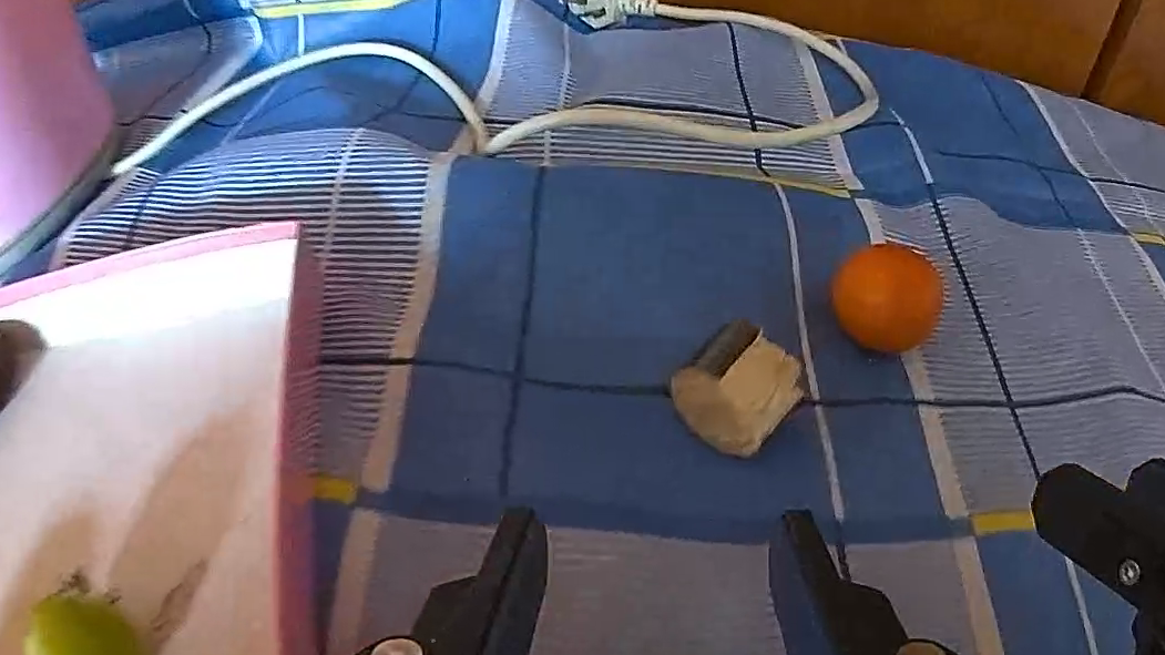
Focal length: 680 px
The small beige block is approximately 0.031 metres in width.
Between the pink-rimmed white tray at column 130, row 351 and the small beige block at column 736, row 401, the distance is 0.207 metres.
